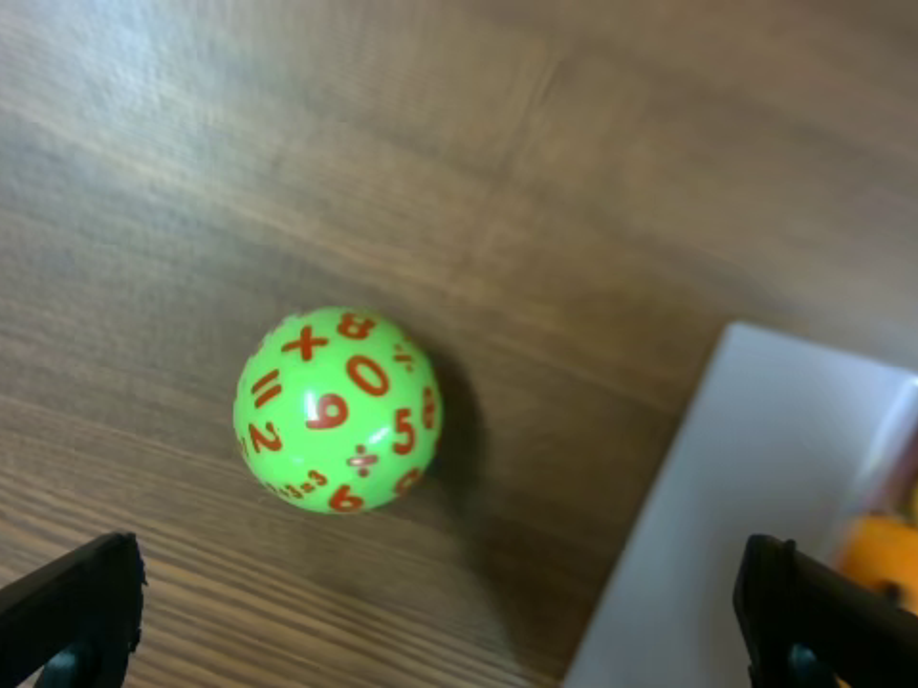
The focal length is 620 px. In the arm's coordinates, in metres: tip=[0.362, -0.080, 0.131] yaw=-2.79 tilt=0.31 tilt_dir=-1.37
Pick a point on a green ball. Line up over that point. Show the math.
Green ball: at (337, 404)
Going straight down, the gripper lands at: (426, 411)
Offset right in the picture: about -0.025 m
Offset up in the picture: about 0.005 m
Picture right, in the arm's axes = (cos(yaw), sin(yaw)) = (cos(-2.79), sin(-2.79)) = (-0.939, -0.344)
Picture up, in the arm's axes = (-sin(yaw), cos(yaw)) = (0.344, -0.939)
Move = offset right * picture right + offset up * picture up = -0.025 * (-0.939, -0.344) + 0.005 * (0.344, -0.939) = (0.025, 0.004) m
Target = tip + move = (0.362, -0.080) + (0.025, 0.004) = (0.387, -0.076) m
Distance to move = sqrt(0.025^2 + 0.004^2) = 0.025 m
Lined up to begin with (within 0.02 m)? 0.025 >= 0.02, so no
